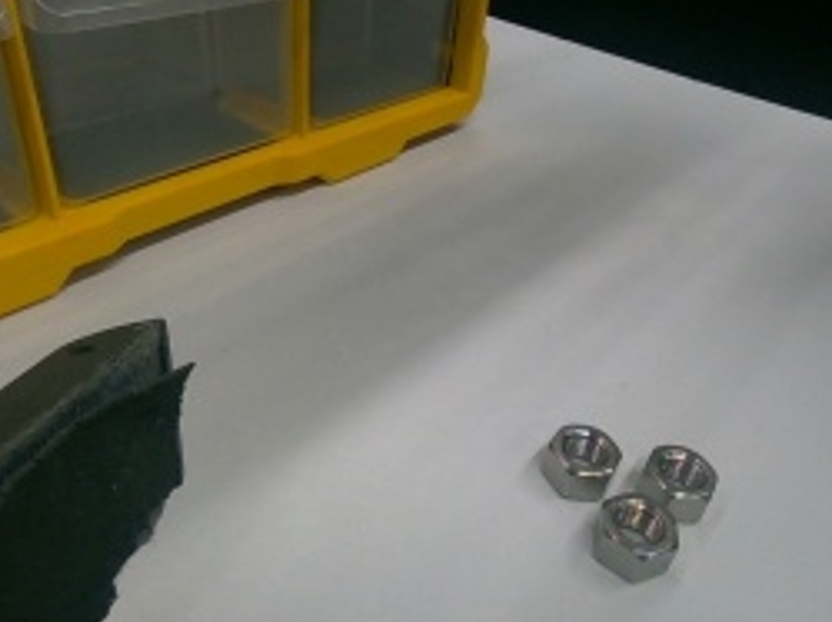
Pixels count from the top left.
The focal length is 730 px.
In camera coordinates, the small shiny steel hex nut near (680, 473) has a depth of 22 centimeters.
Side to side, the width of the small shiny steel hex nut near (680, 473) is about 2 centimeters.
